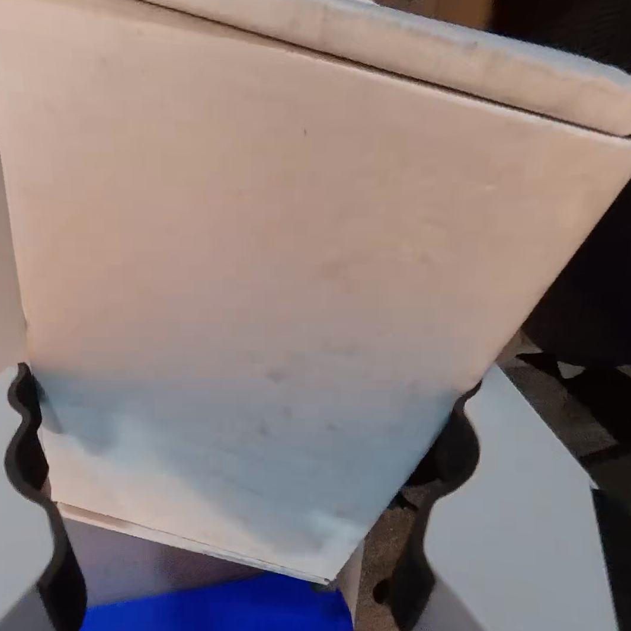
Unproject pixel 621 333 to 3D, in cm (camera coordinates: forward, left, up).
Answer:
(35.6, -19.5, -1.9)

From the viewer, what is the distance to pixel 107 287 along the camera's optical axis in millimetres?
99

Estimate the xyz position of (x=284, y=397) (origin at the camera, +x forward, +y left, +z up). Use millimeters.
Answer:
(114, 9, -21)

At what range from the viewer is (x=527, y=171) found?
89 millimetres

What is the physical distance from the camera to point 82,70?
0.081 metres

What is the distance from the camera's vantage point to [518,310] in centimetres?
10.2

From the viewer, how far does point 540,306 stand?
0.371 m

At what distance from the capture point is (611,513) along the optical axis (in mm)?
84

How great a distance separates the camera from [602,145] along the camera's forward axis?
0.087 meters

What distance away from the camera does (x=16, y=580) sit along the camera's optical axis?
5.6cm

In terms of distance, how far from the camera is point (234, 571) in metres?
0.311
